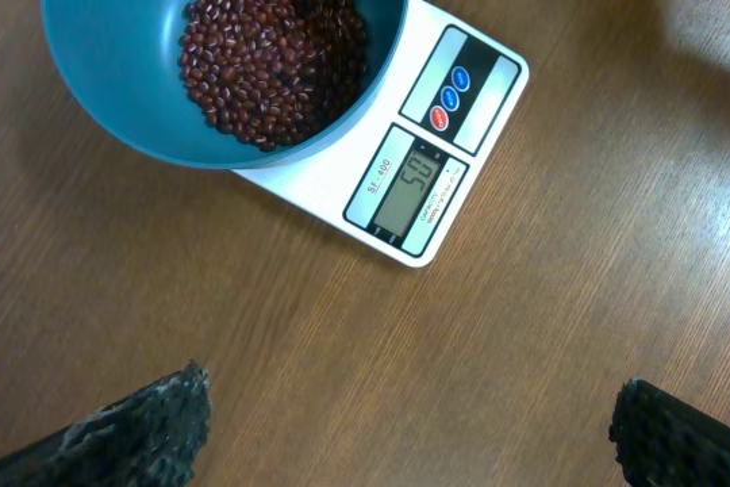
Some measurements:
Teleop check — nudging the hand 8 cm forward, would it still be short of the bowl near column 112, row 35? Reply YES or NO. YES
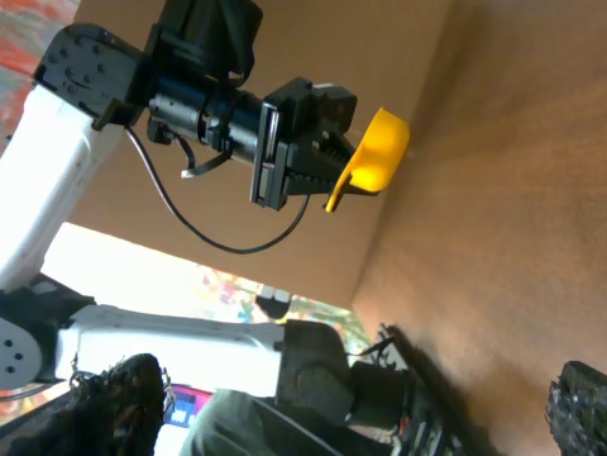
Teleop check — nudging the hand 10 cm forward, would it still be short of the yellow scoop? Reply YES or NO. YES
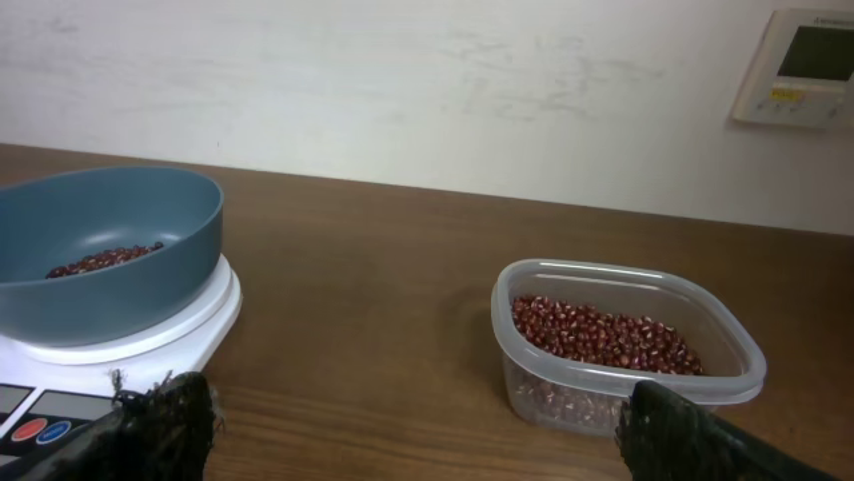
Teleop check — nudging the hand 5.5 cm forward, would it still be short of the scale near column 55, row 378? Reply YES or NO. YES
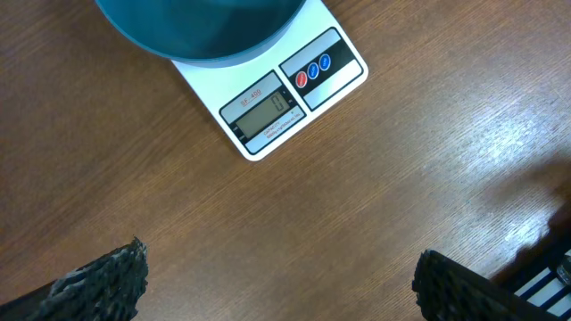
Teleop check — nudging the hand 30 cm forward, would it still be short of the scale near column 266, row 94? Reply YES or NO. NO
